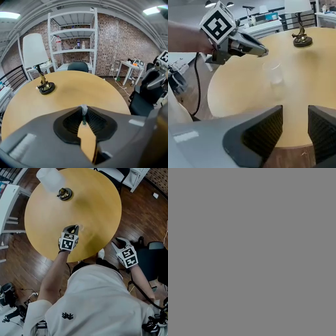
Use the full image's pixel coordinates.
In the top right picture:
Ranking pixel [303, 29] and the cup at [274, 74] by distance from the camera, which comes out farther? pixel [303, 29]
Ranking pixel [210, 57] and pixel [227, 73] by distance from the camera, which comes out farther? pixel [227, 73]
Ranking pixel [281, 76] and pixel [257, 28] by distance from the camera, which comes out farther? pixel [257, 28]
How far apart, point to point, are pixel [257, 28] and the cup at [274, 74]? 144.4 centimeters
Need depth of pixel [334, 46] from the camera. 37.0 centimeters
